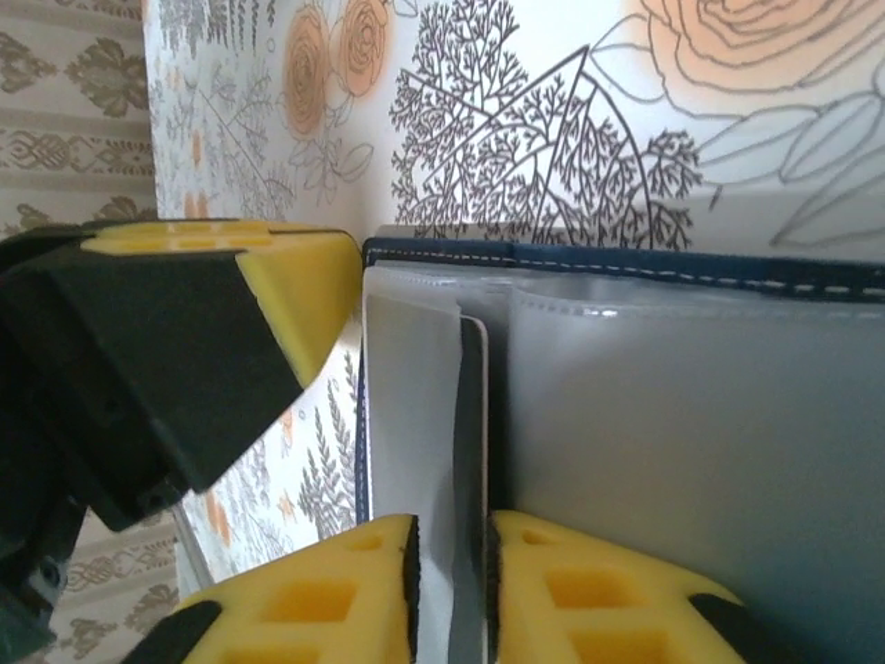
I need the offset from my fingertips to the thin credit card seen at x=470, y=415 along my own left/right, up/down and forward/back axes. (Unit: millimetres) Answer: 3 mm right / 20 mm up / 8 mm forward
